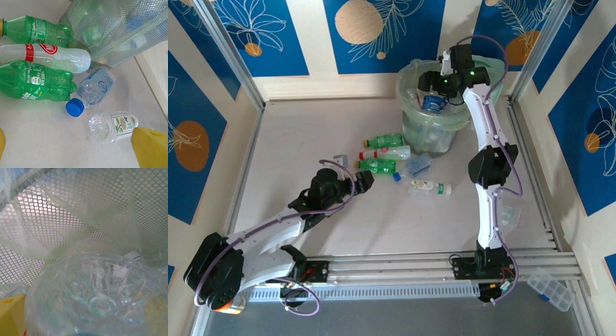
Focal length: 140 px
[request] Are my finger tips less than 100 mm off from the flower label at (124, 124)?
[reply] nope
